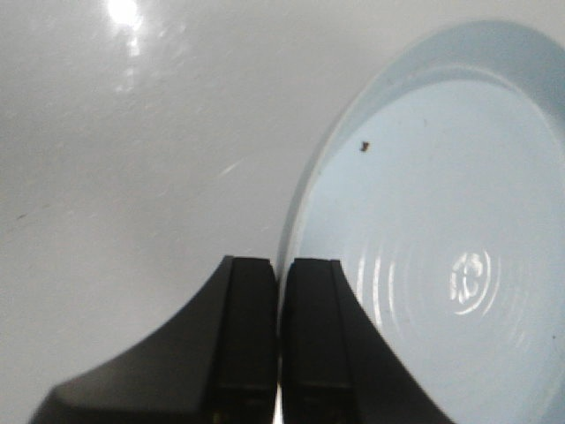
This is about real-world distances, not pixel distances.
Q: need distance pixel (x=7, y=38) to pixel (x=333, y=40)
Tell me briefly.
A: I'd say 17.0 cm.
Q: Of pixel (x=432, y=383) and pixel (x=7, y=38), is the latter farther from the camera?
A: Yes
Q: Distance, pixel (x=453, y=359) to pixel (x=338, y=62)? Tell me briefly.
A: Best guess: 17.1 cm.
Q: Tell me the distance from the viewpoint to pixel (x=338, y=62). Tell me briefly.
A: Close to 25.9 cm.
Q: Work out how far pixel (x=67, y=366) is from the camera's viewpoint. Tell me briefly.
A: Pixel (x=67, y=366) sits about 20.3 cm away.
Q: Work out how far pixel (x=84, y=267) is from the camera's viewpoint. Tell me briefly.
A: 20.8 cm, roughly.
